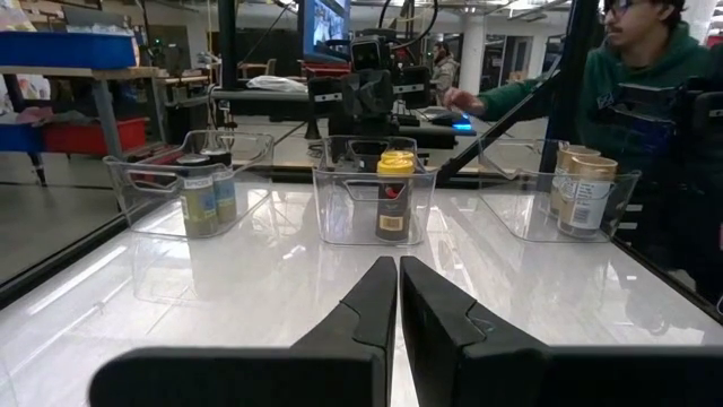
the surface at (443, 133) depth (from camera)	110.1 cm
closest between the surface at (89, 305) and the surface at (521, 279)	the surface at (89, 305)
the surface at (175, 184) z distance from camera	49.2 cm
